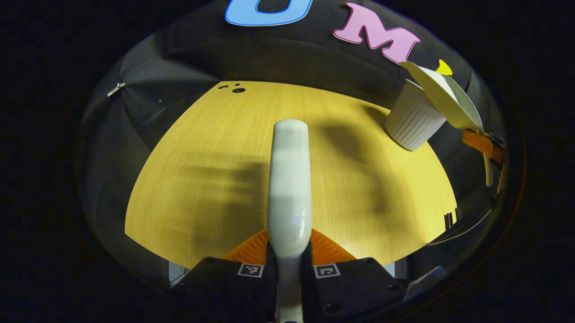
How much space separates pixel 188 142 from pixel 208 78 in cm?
44.3

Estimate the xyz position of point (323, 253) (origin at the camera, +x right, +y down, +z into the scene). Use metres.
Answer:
(0.028, 0.079, 0.089)

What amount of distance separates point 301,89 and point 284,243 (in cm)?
63.1

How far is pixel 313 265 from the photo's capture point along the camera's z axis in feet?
0.229

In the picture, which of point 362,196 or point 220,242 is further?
point 362,196

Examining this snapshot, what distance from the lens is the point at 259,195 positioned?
24.0 centimetres

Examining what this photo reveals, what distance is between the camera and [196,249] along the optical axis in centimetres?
16.1

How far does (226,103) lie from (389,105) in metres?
0.763

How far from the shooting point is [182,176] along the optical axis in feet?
0.770

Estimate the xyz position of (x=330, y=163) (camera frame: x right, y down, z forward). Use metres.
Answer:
(0.097, -0.001, 0.313)

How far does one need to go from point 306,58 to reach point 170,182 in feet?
2.044

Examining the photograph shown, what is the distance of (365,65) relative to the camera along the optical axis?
366mm

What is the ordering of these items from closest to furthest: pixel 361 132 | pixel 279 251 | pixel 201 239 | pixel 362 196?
pixel 279 251 → pixel 201 239 → pixel 362 196 → pixel 361 132

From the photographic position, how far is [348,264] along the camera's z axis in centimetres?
6.4

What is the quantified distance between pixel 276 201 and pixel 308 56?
1.895 feet

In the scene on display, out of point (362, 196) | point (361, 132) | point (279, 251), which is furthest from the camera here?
point (361, 132)

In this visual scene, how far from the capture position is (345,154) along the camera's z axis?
334 millimetres

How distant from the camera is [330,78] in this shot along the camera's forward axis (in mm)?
498

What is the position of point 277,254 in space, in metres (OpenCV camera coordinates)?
(-0.008, 0.083, 0.095)

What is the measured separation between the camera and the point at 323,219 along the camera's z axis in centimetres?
23.0

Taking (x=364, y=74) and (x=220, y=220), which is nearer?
(x=220, y=220)

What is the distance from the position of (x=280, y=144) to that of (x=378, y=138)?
0.425 m

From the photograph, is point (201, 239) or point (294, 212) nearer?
point (294, 212)
